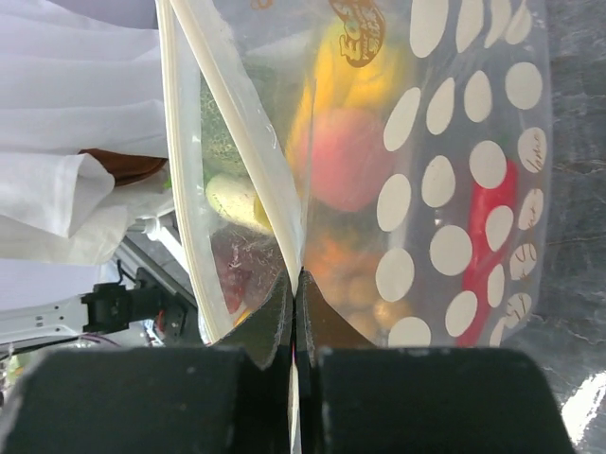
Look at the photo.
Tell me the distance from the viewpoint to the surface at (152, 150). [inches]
Roughly 20.9 in

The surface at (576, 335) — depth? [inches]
Roughly 11.7 in

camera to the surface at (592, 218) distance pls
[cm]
Roughly 29.1 cm

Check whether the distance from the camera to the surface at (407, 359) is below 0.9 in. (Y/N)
N

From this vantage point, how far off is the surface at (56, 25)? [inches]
Roughly 20.3 in

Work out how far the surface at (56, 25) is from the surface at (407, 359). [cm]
Roughly 66.7 cm

